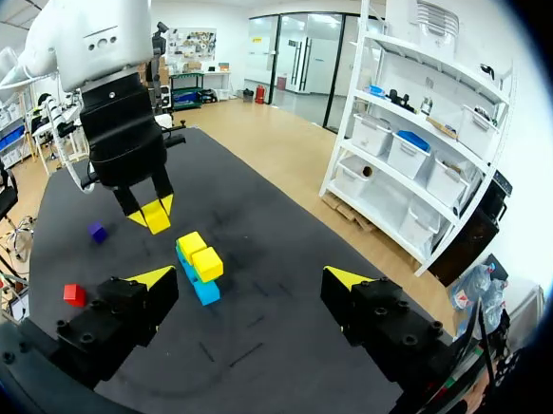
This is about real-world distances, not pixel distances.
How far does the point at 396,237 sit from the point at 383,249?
13.6 cm

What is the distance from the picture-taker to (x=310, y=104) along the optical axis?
3.322 metres

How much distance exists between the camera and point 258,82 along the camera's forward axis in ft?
12.464

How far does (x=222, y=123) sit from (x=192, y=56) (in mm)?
1935

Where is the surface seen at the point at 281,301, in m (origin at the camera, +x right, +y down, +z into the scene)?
(0.011, 0.153, 0.300)

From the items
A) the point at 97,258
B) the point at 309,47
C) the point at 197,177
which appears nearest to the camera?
the point at 97,258

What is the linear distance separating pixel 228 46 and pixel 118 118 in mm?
4563

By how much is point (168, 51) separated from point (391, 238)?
4523mm

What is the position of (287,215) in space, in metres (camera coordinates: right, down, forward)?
(0.025, 0.018, 0.457)

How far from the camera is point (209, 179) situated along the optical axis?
0.509 meters

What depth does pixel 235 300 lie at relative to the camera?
288mm

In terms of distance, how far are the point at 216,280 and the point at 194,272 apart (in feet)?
0.167

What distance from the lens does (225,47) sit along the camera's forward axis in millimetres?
3141

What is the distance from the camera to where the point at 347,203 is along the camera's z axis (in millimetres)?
1637

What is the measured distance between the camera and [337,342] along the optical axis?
25.5 cm

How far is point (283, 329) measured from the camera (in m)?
0.264

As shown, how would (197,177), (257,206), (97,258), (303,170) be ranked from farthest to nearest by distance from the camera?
1. (303,170)
2. (197,177)
3. (257,206)
4. (97,258)

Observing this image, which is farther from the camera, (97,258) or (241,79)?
(241,79)

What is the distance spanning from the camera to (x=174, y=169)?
52.0 centimetres

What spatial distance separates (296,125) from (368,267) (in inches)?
122.25

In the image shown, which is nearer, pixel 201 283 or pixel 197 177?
pixel 201 283

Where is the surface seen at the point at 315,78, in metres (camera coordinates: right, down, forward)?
(0.751, -2.252, 2.976)

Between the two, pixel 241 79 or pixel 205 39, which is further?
pixel 241 79
